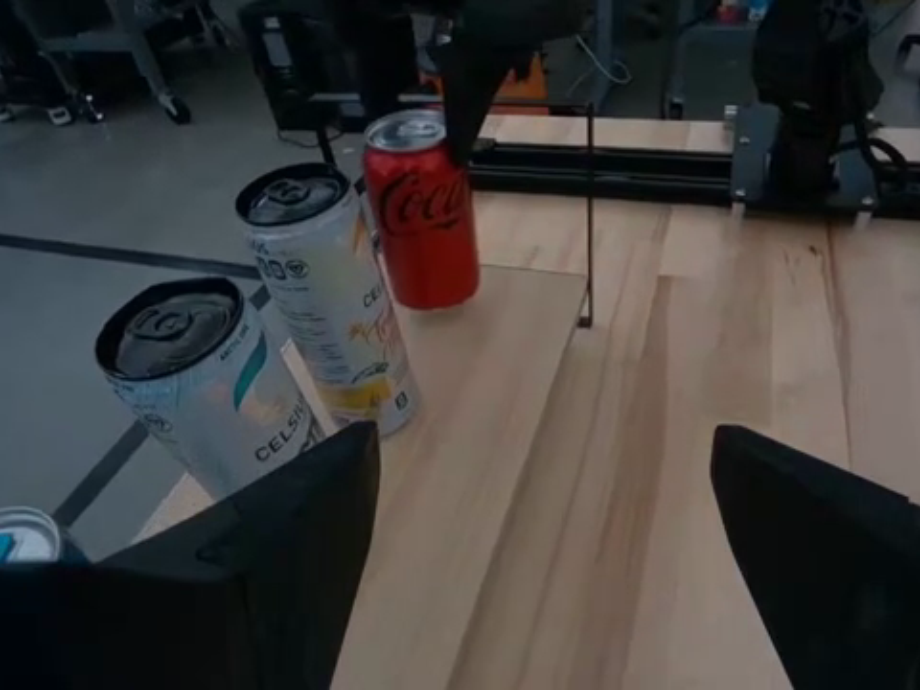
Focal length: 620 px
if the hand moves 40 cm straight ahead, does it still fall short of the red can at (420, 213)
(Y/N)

N

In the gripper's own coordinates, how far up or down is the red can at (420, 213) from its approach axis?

up: 0.6 cm

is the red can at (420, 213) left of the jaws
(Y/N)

Y

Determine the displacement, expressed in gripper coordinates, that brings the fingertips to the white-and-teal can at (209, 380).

left: 11.6 cm, then down: 2.9 cm, then forward: 10.6 cm

